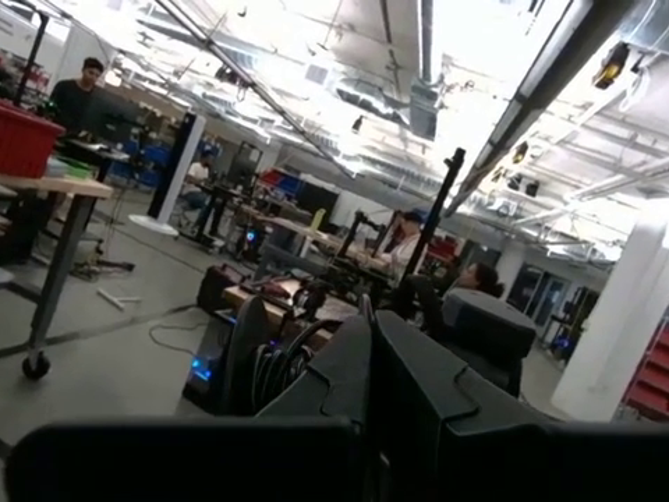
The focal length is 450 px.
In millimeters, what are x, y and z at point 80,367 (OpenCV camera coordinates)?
(-1350, 618, 2357)

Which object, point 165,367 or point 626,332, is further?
point 626,332

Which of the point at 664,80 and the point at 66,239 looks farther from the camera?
the point at 664,80

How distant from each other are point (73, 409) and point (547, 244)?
211.16 inches

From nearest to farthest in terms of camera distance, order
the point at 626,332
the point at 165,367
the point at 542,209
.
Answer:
1. the point at 165,367
2. the point at 626,332
3. the point at 542,209

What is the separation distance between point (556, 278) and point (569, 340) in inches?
31.19

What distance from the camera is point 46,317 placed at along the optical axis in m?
2.100

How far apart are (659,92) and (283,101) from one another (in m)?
3.990

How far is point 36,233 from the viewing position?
3.315m

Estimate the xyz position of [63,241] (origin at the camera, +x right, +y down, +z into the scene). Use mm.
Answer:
(-1238, -41, 2034)

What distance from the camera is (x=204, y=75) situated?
5546mm

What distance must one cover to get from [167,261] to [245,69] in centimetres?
255.8

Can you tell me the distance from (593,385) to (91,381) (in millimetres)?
4943

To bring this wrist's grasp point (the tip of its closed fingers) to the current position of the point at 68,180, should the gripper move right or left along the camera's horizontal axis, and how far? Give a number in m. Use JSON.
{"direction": "left", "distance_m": 1.095}

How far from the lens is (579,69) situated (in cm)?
219.1

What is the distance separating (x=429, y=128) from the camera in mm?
5315

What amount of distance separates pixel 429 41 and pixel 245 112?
2.872m

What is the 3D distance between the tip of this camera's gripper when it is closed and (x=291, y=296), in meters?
2.343

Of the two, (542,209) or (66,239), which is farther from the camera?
(542,209)

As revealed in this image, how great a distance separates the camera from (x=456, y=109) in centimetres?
489.2

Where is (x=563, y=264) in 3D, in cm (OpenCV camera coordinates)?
(285.5, 16.6, 563.0)

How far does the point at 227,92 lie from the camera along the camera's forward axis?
5.659 metres

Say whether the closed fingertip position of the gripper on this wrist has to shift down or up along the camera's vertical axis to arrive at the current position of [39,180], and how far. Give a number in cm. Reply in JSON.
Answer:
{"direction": "up", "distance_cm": 27.1}

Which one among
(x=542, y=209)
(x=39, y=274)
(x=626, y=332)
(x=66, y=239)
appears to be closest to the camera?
(x=66, y=239)

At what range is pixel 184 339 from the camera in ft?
10.651

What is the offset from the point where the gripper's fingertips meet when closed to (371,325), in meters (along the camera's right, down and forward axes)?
(-0.001, -0.004, -0.013)

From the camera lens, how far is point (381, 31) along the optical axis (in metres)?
4.337
